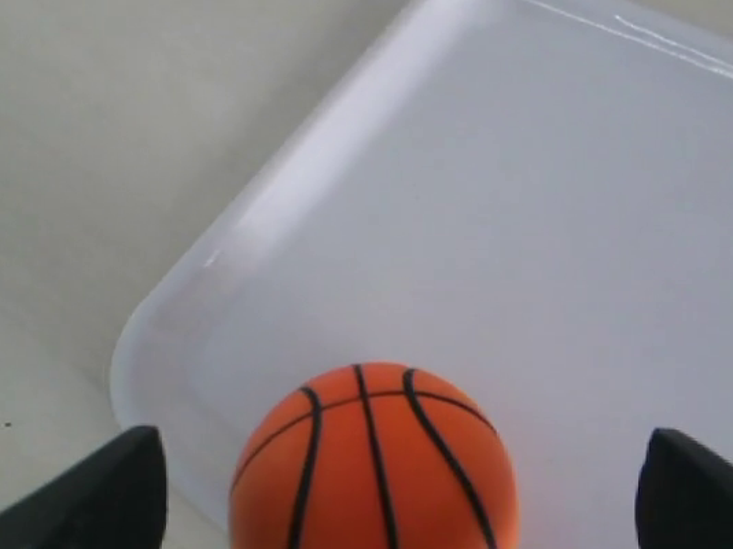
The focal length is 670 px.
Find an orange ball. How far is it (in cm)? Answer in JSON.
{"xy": [374, 507], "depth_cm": 11.5}
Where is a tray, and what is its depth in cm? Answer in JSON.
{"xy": [632, 216], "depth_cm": 18.8}
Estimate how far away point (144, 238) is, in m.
0.21
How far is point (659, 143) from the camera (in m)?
0.20
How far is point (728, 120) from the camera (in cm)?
19.5
